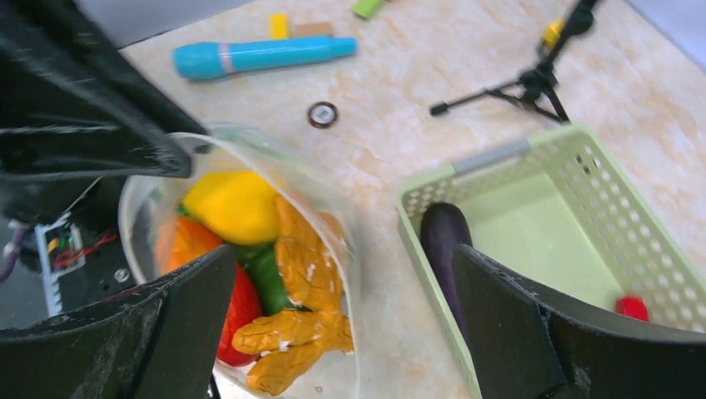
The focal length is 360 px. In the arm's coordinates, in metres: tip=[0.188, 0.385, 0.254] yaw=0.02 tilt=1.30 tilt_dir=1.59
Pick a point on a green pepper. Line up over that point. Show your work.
Green pepper: pixel (266, 278)
Spot straight below the gripper: (345, 295)
Error right in the image ≈ -0.056 m
Error up in the image ≈ 0.013 m
Image right, in the arm's axes = (cos(yaw), sin(yaw)) = (cos(0.02), sin(0.02)) = (1.000, 0.020)
Image up, in the arm's axes = (-sin(yaw), cos(yaw)) = (-0.020, 1.000)
Move = error right * image right + error up * image up = -0.056 * (1.000, 0.020) + 0.013 * (-0.020, 1.000) = (-0.056, 0.012) m
New position = tip + move = (0.188, 0.385) + (-0.056, 0.012) = (0.132, 0.397) m
Distance to move = sqrt((-0.056)^2 + 0.012^2) = 0.057 m
Lined up before moving (within 0.02 m)? 0.057 >= 0.02, so no
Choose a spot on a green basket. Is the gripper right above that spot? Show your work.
Green basket: pixel (491, 154)
Spot straight below the gripper: (345, 295)
Error right in the image ≈ 0.136 m
Error up in the image ≈ 0.140 m
Image right, in the arm's axes = (cos(yaw), sin(yaw)) = (cos(0.02), sin(0.02)) = (1.000, 0.020)
Image up, in the arm's axes = (-sin(yaw), cos(yaw)) = (-0.020, 1.000)
Move = error right * image right + error up * image up = 0.136 * (1.000, 0.020) + 0.140 * (-0.020, 1.000) = (0.133, 0.143) m
New position = tip + move = (0.188, 0.385) + (0.133, 0.143) = (0.321, 0.528) m
Distance to move = sqrt(0.133^2 + 0.143^2) = 0.195 m
Lined up (within 0.02 m)? 0.195 >= 0.02, so no
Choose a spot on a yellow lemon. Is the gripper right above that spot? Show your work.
Yellow lemon: pixel (234, 204)
Spot straight below the gripper: (345, 295)
Error right in the image ≈ -0.073 m
Error up in the image ≈ 0.053 m
Image right, in the arm's axes = (cos(yaw), sin(yaw)) = (cos(0.02), sin(0.02)) = (1.000, 0.020)
Image up, in the arm's axes = (-sin(yaw), cos(yaw)) = (-0.020, 1.000)
Move = error right * image right + error up * image up = -0.073 * (1.000, 0.020) + 0.053 * (-0.020, 1.000) = (-0.074, 0.052) m
New position = tip + move = (0.188, 0.385) + (-0.074, 0.052) = (0.114, 0.437) m
Distance to move = sqrt((-0.074)^2 + 0.052^2) = 0.090 m
Lined up (within 0.02 m)? 0.090 >= 0.02, so no
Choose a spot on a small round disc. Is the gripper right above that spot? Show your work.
Small round disc: pixel (321, 114)
Spot straight below the gripper: (345, 295)
Error right in the image ≈ -0.034 m
Error up in the image ≈ 0.249 m
Image right, in the arm's axes = (cos(yaw), sin(yaw)) = (cos(0.02), sin(0.02)) = (1.000, 0.020)
Image up, in the arm's axes = (-sin(yaw), cos(yaw)) = (-0.020, 1.000)
Move = error right * image right + error up * image up = -0.034 * (1.000, 0.020) + 0.249 * (-0.020, 1.000) = (-0.039, 0.248) m
New position = tip + move = (0.188, 0.385) + (-0.039, 0.248) = (0.149, 0.633) m
Distance to move = sqrt((-0.039)^2 + 0.248^2) = 0.251 m
Lined up (within 0.02 m)? 0.251 >= 0.02, so no
